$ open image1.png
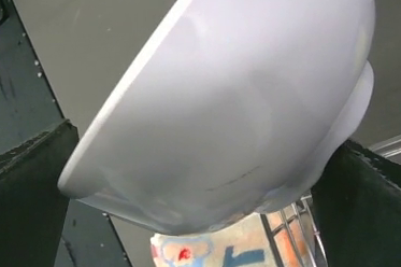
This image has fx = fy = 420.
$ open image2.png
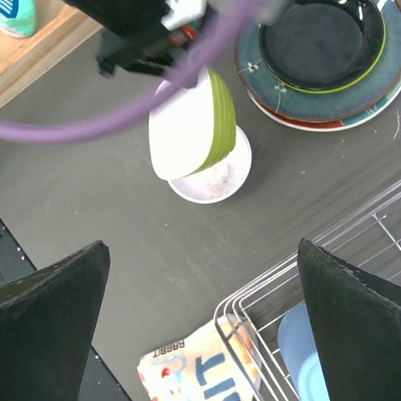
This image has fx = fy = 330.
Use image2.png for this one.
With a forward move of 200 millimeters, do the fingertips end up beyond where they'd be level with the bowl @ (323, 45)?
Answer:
no
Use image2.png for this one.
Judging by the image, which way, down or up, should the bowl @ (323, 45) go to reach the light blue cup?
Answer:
down
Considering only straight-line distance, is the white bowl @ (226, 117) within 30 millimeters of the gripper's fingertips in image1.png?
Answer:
no
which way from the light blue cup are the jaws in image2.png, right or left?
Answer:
left
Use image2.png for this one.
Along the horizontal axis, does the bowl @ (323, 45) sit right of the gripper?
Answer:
yes
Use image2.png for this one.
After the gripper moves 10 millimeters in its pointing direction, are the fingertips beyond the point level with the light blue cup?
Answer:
no
